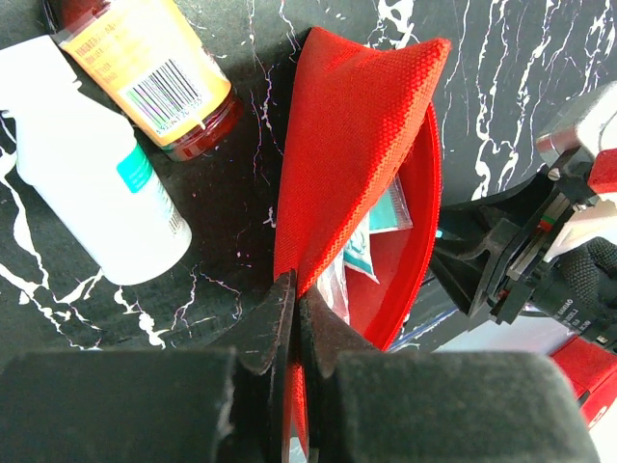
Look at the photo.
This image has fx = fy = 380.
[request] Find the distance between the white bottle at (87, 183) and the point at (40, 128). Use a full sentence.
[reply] The direct distance between the white bottle at (87, 183) and the point at (40, 128) works out to 2.4 centimetres.
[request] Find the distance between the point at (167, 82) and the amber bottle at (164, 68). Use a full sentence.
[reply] The direct distance between the point at (167, 82) and the amber bottle at (164, 68) works out to 0.5 centimetres.
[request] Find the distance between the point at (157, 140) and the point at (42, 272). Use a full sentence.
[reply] The direct distance between the point at (157, 140) and the point at (42, 272) works out to 9.7 centimetres.
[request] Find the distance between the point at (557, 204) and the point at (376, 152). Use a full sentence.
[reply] The direct distance between the point at (557, 204) and the point at (376, 152) works out to 15.7 centimetres.
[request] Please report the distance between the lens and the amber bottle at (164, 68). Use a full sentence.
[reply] By my estimate, the amber bottle at (164, 68) is 13.8 centimetres from the camera.
